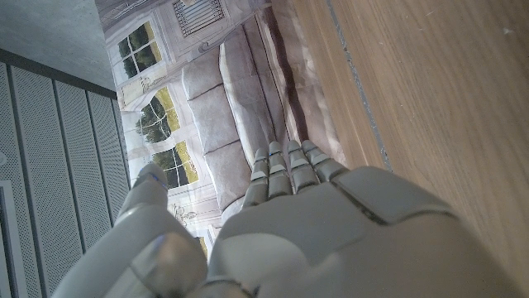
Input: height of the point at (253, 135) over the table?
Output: 26.0 cm.
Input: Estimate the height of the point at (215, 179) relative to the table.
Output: 42.7 cm.
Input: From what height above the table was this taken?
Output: 15.7 cm.
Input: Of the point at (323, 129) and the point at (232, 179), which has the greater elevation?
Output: The point at (232, 179).
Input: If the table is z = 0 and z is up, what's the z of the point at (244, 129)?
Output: 28.0 cm.
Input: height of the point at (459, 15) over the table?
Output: 0.0 cm.
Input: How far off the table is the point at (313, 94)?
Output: 3.1 cm.
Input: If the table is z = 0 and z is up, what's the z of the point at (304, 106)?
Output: 7.0 cm.
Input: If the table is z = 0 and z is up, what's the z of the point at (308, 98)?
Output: 4.9 cm.
